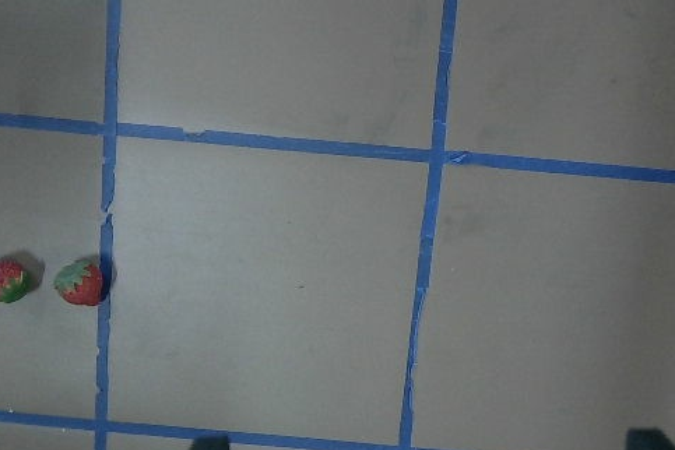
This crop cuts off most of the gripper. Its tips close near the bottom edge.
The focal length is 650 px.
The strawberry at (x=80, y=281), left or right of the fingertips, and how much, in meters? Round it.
That's 0.23 m left.
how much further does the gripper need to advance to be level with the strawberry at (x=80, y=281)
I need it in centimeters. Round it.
Estimated 31 cm.
